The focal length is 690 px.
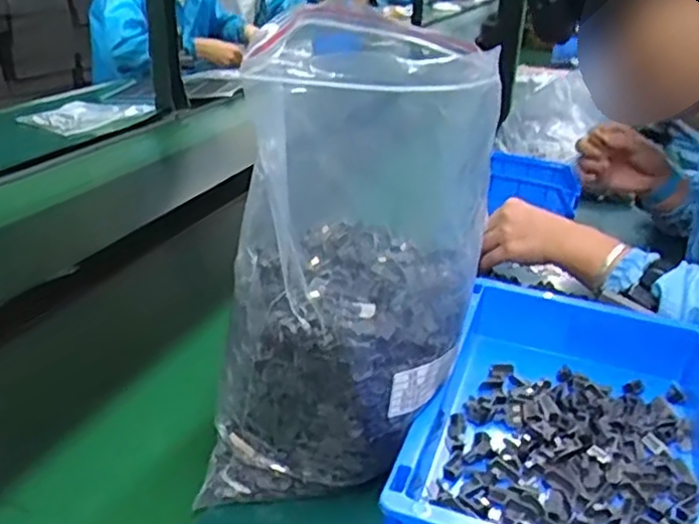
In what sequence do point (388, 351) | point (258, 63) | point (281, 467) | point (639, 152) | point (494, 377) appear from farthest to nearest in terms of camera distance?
1. point (639, 152)
2. point (494, 377)
3. point (281, 467)
4. point (388, 351)
5. point (258, 63)

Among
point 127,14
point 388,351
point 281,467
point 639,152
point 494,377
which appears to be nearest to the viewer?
point 388,351

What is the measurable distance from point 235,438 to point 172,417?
0.287 feet

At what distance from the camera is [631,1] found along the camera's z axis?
119.4 cm

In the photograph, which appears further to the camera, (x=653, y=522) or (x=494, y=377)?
(x=494, y=377)

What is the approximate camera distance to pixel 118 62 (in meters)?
2.04

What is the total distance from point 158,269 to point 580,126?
66.0 cm

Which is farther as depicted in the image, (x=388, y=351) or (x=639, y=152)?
(x=639, y=152)

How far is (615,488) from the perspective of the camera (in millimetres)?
474

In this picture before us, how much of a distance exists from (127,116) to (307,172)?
1.04 metres

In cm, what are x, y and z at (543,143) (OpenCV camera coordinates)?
(31.0, -18.9, 109.6)

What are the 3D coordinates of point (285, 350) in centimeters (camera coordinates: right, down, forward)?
(-3.8, 5.3, 41.3)

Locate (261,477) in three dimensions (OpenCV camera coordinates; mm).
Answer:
(-59, 146, 467)

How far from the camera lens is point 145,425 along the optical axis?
543 mm

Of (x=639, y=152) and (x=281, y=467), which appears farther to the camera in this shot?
(x=639, y=152)

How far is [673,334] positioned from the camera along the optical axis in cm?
60.9

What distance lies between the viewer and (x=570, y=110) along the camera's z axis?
3.522 ft

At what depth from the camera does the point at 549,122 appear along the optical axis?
110.0cm

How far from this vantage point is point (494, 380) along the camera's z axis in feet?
1.93

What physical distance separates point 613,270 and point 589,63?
1.10 meters

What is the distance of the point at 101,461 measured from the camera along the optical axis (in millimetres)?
510

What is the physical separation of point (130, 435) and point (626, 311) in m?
0.45

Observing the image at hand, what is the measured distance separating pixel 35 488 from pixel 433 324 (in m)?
0.30
